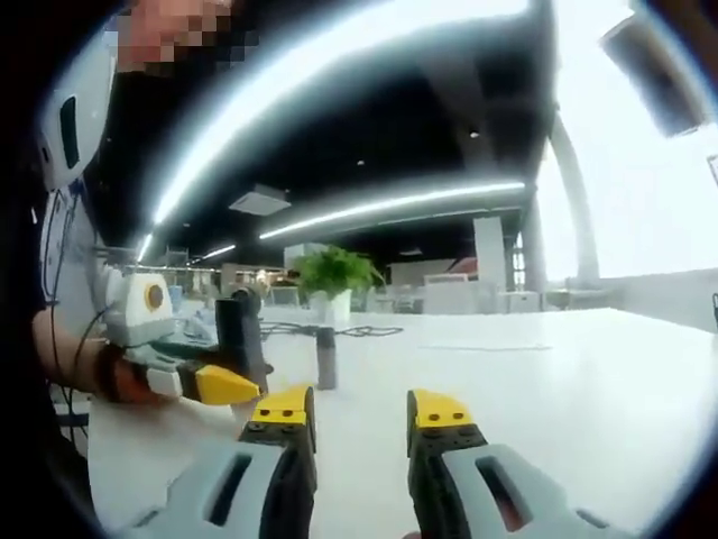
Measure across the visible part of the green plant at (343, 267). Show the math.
Actual span ≈ 30.4 cm
Opposite edges: (299, 282), (369, 260)
Span in the image = √((369 - 299)² + (282 - 260)²) = 73 px
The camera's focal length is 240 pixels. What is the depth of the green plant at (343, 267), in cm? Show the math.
Distance from the camera = focal length × actual span / span in the image = 240 × 30.4 / 73 = 99.9 cm
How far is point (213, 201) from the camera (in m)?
3.491
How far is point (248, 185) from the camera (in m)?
3.242
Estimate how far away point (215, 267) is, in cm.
463.9
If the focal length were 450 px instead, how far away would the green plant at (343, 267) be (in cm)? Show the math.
Distance from the camera = focal length × actual span / span in the image = 450 × 30.4 / 73 = 187.4 cm
